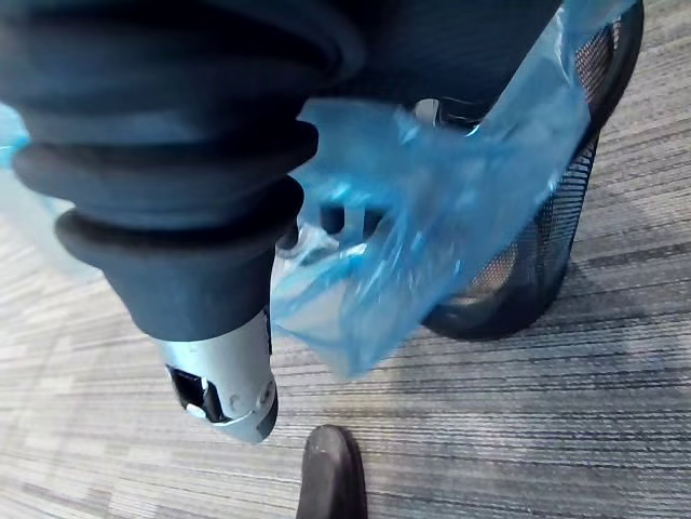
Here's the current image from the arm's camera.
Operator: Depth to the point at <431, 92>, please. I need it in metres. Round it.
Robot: 0.06 m.
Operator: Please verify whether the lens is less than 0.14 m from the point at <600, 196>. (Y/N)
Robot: N.
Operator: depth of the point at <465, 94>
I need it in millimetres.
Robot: 61 mm.
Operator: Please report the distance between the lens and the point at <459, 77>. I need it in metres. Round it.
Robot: 0.06 m.
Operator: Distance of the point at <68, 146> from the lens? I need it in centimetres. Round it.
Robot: 5 cm.
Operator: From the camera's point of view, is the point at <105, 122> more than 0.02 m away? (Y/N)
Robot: Y.
